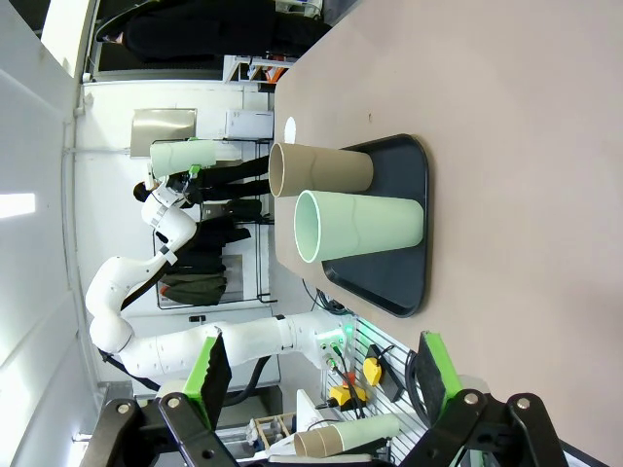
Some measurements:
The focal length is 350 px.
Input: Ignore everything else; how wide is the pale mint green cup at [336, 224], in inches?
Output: 2.8 inches
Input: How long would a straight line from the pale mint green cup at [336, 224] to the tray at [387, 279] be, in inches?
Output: 7.8 inches
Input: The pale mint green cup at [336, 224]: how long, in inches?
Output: 6.7 inches
